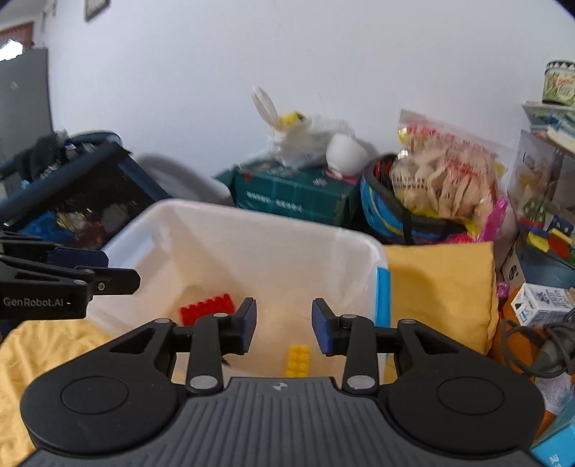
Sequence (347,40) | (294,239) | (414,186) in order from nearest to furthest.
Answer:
(294,239)
(414,186)
(347,40)

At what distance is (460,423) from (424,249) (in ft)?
1.195

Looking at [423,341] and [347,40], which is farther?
[347,40]

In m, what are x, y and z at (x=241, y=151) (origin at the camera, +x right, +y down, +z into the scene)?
(-0.123, -0.260, 0.756)

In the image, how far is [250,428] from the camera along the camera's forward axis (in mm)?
43

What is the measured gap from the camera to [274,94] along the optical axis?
2.017 feet

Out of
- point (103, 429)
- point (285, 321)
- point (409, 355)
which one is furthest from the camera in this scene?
point (285, 321)

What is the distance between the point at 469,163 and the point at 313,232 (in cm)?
32.7

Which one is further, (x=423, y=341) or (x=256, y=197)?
(x=256, y=197)

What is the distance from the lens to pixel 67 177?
413 millimetres

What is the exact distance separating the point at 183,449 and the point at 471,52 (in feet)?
2.142

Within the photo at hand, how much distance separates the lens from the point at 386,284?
198 mm

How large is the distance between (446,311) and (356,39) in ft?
1.821

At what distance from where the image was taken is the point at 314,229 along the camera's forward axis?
0.264 m

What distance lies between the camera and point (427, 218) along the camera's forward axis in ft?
1.320

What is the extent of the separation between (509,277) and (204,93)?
0.923 meters

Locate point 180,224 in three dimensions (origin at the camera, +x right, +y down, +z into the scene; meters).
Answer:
(-0.123, -0.018, 0.307)

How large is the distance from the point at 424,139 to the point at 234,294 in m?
0.442

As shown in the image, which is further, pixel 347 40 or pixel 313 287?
pixel 347 40

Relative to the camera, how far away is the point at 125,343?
0.068 metres

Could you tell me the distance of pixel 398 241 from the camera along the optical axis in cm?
44.5

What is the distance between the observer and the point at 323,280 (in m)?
0.292

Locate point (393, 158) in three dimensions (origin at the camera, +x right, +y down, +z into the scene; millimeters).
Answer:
(225, -167, 499)
